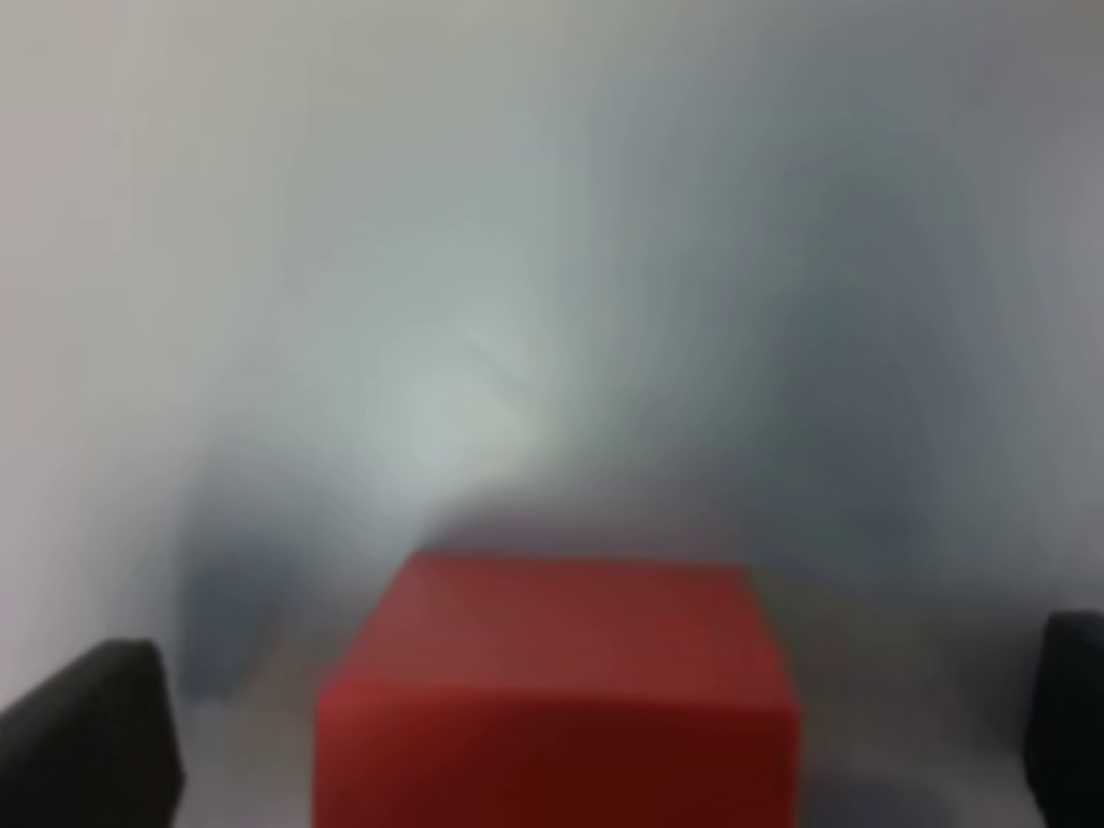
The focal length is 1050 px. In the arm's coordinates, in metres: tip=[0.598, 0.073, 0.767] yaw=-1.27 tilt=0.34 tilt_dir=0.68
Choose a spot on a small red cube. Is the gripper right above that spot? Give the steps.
Small red cube: at (554, 701)
Where the gripper would land: (577, 677)
Error right in the image ≈ 0.000 m
Error up in the image ≈ 0.006 m, after correcting for the viewing angle (in raw pixels, the point is below the landing spot)
Image right, in the arm's axes = (cos(yaw), sin(yaw)) = (cos(-1.27), sin(-1.27)) = (0.296, -0.955)
Image up, in the arm's axes = (-sin(yaw), cos(yaw)) = (0.955, 0.296)
Move = error right × image right + error up × image up = 0.000 × (0.296, -0.955) + 0.006 × (0.955, 0.296) = (0.006, 0.002) m
Goal = tip + move = (0.598, 0.073) + (0.006, 0.002) = (0.604, 0.075) m
Distance to move = √(0.006² + 0.002²) = 0.006 m
Lined up (within 0.02 m)? 0.006 < 0.02, so yes
